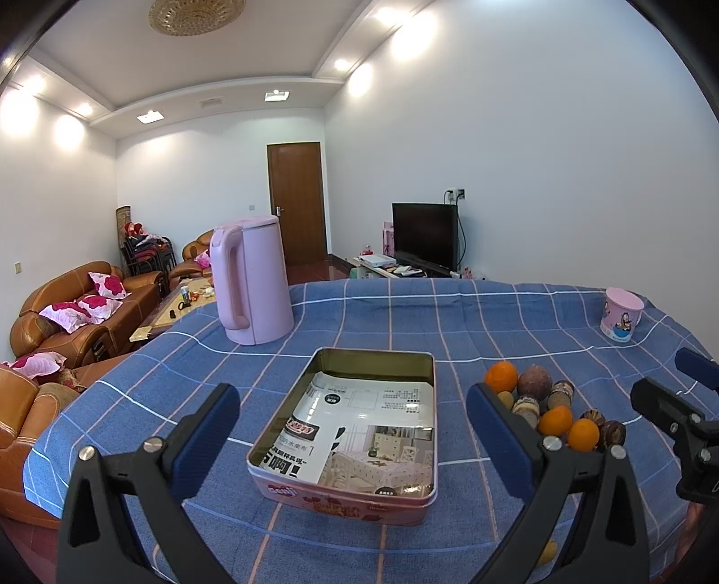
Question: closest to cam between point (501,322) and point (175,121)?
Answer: point (501,322)

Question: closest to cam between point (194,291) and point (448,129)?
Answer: point (448,129)

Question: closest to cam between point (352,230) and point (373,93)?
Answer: point (373,93)

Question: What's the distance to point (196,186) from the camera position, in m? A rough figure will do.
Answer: 3.4

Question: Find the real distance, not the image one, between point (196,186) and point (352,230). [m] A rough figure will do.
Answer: 2.5

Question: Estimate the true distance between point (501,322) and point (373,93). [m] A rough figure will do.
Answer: 2.9

